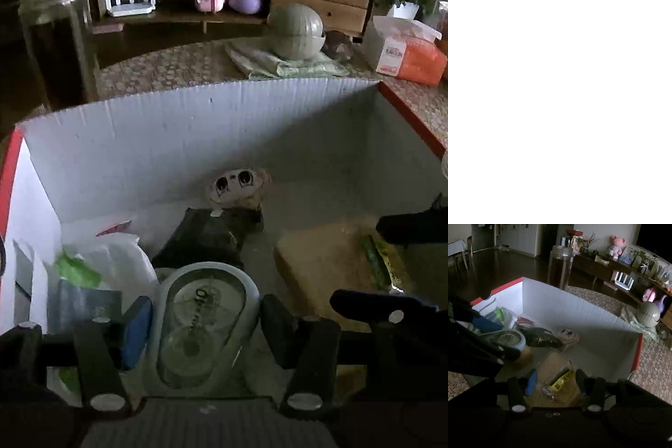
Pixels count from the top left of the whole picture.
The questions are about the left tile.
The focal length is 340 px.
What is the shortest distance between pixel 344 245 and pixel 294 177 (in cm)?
11.2

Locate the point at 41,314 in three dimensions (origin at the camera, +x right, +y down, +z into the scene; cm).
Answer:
(-8.8, 4.4, 14.2)

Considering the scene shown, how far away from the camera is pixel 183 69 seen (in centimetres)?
43.2

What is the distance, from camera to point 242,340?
0.456 ft

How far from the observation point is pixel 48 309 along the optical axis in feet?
0.483

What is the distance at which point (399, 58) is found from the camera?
44.4 centimetres

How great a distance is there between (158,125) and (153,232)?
3.45 inches

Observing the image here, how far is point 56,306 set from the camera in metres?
0.149

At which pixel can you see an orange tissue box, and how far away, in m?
[407, 54], 0.435 m

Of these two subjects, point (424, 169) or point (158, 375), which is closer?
point (158, 375)

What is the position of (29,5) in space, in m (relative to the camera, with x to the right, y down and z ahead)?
(-0.162, -0.185, 0.205)

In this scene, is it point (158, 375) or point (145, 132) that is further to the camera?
point (145, 132)

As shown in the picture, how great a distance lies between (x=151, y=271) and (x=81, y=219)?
12.8 centimetres

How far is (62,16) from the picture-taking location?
0.733ft

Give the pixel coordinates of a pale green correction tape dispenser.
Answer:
(203, 328)

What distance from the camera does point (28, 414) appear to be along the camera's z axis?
0.049 meters

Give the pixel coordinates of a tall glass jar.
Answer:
(58, 41)

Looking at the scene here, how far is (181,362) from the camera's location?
13.4 centimetres

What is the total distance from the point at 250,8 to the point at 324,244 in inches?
62.85

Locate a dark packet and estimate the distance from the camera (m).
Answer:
(210, 233), 0.206 m

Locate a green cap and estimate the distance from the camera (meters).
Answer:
(79, 270), 0.164 meters

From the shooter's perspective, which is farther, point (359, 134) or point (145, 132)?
point (359, 134)
